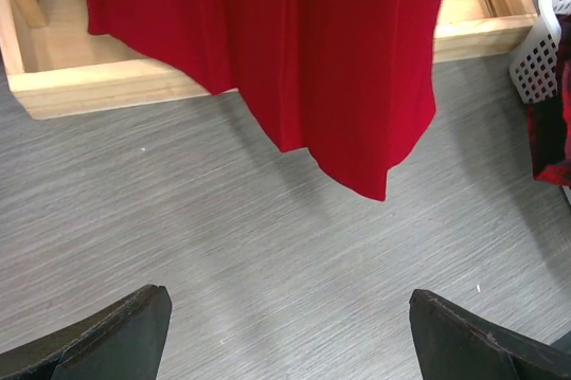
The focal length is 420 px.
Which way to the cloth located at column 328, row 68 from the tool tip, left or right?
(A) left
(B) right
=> B
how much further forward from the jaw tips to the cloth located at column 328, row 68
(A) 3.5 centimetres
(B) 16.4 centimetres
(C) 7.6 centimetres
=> B
